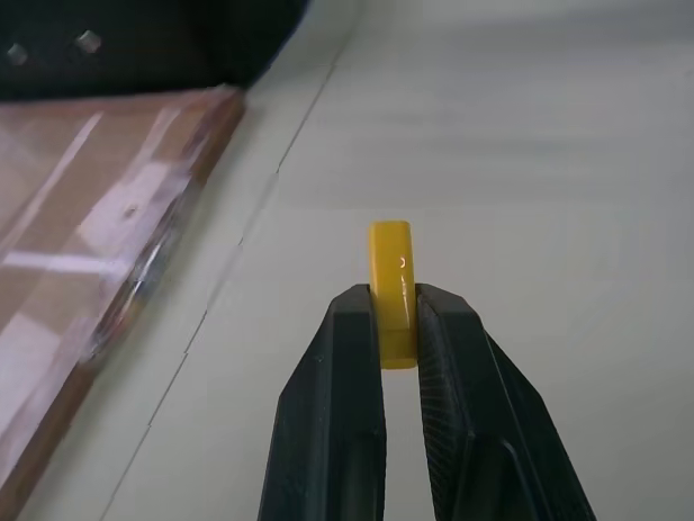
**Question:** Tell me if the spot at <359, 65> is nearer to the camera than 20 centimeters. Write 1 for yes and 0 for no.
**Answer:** 0

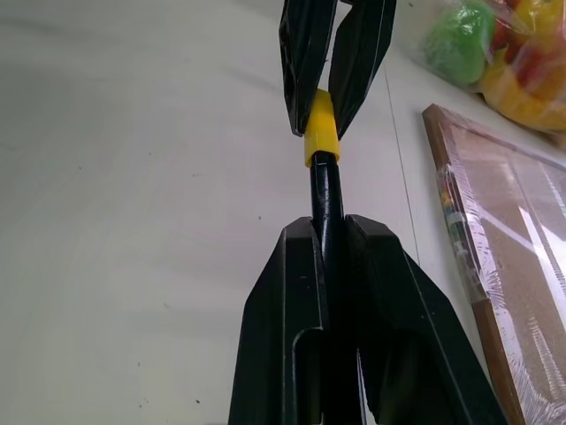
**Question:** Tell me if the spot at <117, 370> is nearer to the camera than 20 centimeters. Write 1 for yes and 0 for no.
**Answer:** 1

